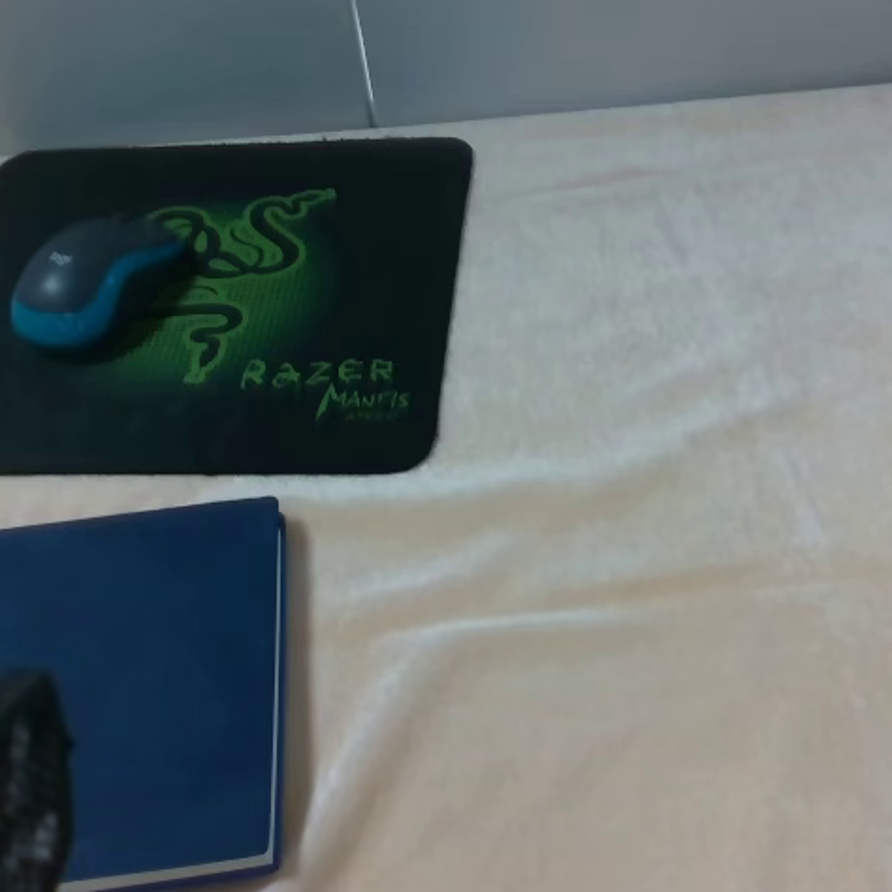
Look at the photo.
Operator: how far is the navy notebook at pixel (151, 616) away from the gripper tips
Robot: about 13in
